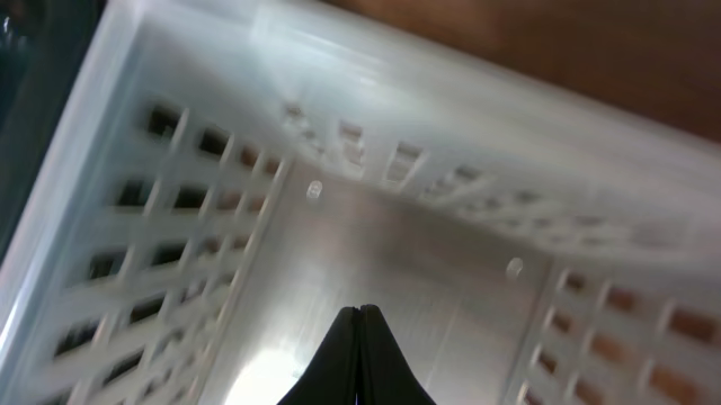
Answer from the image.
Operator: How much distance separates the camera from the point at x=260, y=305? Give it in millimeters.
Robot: Approximately 141 millimeters.
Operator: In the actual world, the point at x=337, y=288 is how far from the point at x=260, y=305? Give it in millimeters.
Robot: I get 31 millimeters.
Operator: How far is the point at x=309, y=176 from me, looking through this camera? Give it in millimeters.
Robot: About 138 millimeters from the camera.
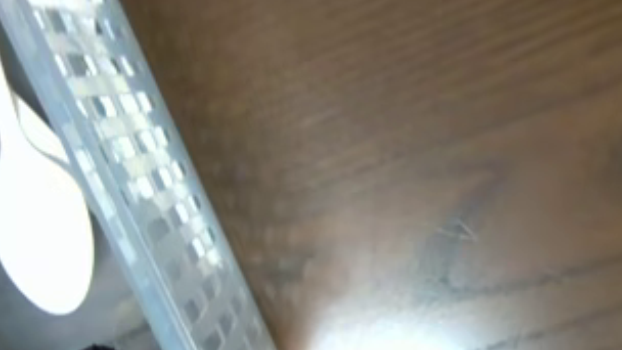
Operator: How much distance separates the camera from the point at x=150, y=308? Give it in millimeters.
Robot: Approximately 187 millimeters.
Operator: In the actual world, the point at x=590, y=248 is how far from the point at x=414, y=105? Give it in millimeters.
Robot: I get 93 millimeters.
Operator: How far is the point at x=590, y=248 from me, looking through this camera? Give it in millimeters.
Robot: About 257 millimeters from the camera.
